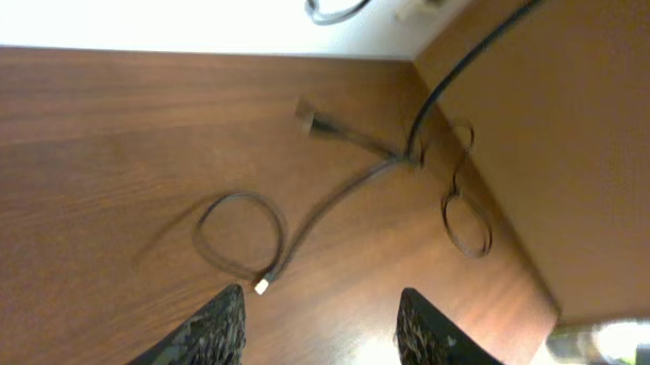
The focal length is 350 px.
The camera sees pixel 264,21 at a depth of 627 millimetres.
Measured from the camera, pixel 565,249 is 830 millimetres away.
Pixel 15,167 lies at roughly 400 millimetres from the camera.
